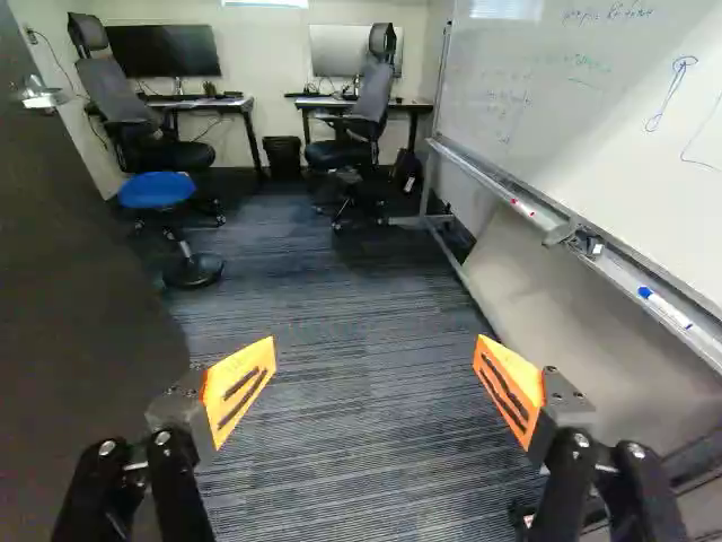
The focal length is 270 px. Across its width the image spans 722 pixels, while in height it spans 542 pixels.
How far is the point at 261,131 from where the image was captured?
281.2 centimetres

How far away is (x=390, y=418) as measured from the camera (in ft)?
3.347

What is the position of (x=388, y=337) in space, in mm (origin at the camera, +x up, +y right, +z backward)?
(-266, 85, -1316)

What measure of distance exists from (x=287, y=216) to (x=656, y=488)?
2.429m

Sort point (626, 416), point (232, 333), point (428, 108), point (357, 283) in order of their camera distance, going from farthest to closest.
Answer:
1. point (428, 108)
2. point (357, 283)
3. point (232, 333)
4. point (626, 416)

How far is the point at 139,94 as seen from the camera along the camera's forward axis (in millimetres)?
2432

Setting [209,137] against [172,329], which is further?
[209,137]

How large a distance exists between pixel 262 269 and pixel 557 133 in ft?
5.216

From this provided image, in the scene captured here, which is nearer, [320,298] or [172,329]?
[172,329]

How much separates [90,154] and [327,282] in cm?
229.1

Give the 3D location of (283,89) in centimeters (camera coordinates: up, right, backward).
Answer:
(188.6, -85.4, -260.7)

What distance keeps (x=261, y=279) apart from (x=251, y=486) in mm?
1063

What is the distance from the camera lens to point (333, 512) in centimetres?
80.3

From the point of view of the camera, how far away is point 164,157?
68.02 inches

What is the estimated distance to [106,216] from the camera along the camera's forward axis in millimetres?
789

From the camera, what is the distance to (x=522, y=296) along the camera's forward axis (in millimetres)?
1222

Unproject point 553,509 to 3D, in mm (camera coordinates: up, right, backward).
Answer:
(-70, 56, -81)

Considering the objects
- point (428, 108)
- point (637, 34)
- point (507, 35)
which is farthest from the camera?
point (428, 108)

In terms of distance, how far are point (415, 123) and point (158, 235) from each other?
2.580 metres

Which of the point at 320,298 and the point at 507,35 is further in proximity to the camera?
the point at 320,298

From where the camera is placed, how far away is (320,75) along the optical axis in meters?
2.500

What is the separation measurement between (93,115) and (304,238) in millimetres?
2024

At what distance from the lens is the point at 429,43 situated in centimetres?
243.8
